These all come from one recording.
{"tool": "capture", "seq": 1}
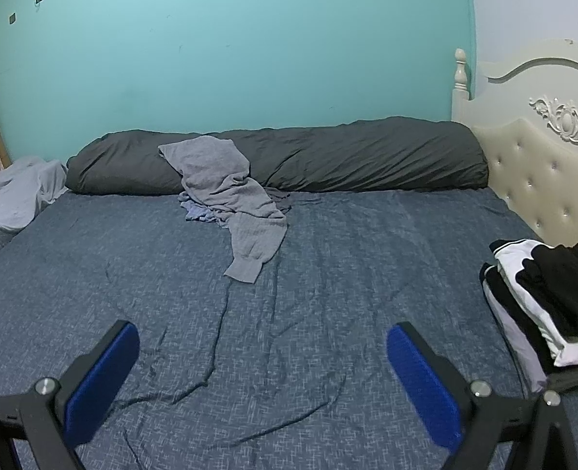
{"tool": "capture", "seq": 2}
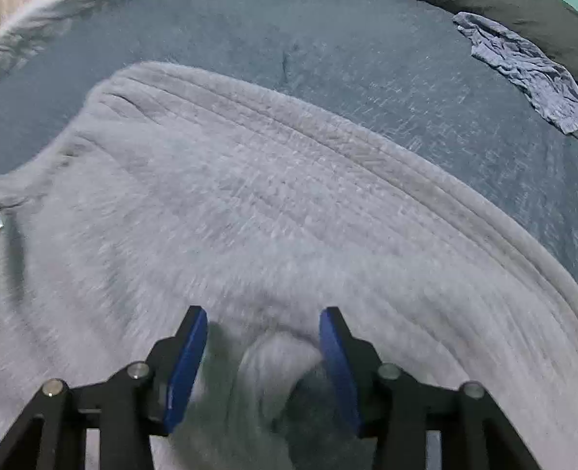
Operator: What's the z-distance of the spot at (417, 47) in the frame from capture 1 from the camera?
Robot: ~106.3 centimeters.
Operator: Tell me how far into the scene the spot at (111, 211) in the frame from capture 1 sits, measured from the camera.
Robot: ~98.0 centimeters.
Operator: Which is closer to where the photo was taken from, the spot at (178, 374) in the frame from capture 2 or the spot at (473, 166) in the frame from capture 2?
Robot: The spot at (178, 374) in the frame from capture 2.
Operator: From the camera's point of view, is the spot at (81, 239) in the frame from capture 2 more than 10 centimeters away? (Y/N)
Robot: Y.
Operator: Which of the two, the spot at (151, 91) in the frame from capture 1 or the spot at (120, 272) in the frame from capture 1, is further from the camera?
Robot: The spot at (151, 91) in the frame from capture 1.
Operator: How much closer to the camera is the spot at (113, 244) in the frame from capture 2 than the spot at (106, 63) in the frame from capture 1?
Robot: 93.6 centimeters.
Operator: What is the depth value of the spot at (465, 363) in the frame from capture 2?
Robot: ~13.2 centimeters.
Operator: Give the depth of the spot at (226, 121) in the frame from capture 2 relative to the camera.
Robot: ~22.0 centimeters.
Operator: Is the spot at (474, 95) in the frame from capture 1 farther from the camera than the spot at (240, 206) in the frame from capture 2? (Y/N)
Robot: Y.
